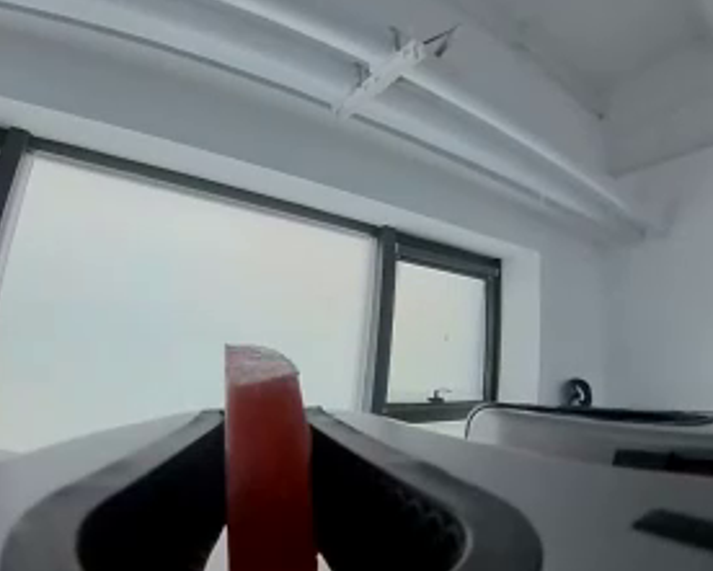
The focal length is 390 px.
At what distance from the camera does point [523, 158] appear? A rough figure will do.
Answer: Roughly 1.66 m.
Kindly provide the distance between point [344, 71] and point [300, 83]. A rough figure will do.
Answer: They're about 0.15 m apart.
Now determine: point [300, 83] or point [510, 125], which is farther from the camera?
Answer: It's point [510, 125].
